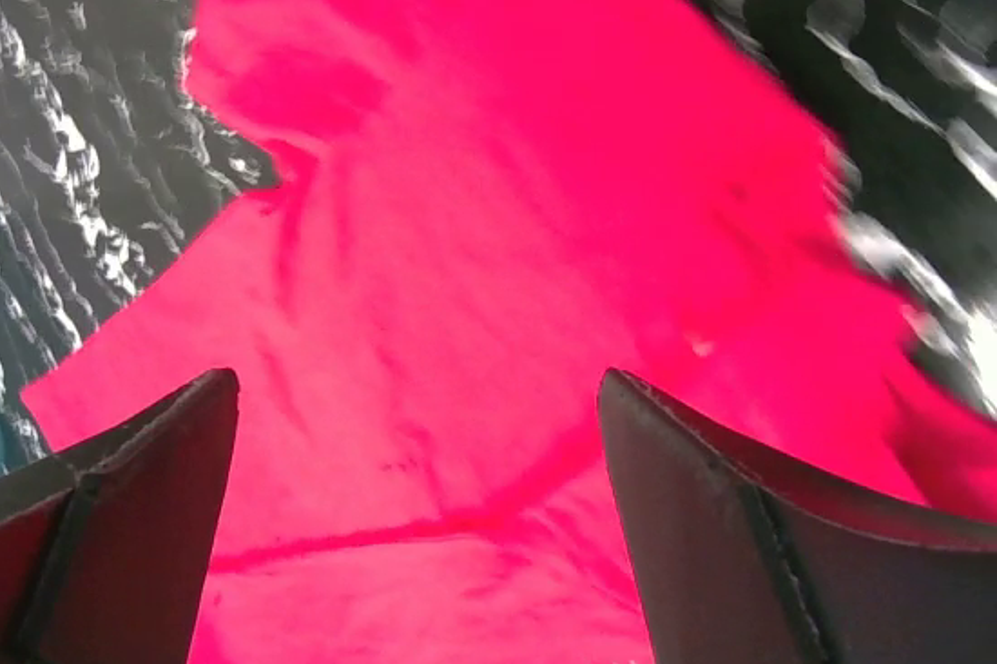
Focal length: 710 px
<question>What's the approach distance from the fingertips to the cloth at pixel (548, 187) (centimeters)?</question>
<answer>15.8 cm</answer>
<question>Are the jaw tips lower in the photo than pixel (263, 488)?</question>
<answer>no</answer>
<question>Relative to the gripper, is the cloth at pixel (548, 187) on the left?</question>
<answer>no</answer>
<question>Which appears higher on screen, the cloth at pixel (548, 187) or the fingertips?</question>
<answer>the cloth at pixel (548, 187)</answer>
